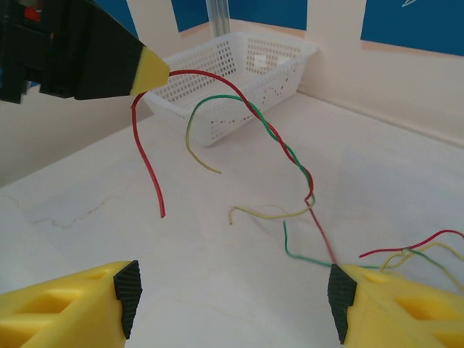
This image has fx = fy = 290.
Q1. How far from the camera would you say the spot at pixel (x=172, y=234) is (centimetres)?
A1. The spot at pixel (x=172, y=234) sits about 40.5 centimetres away.

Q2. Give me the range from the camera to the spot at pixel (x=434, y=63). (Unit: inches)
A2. That's 17.8 inches.

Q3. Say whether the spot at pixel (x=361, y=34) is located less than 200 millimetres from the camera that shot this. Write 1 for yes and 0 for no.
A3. 0

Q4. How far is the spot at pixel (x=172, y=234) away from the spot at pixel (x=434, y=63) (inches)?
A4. 19.2 inches

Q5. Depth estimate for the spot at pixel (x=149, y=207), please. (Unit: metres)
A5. The depth is 0.449 metres.

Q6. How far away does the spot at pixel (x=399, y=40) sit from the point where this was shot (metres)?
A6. 0.472 metres.

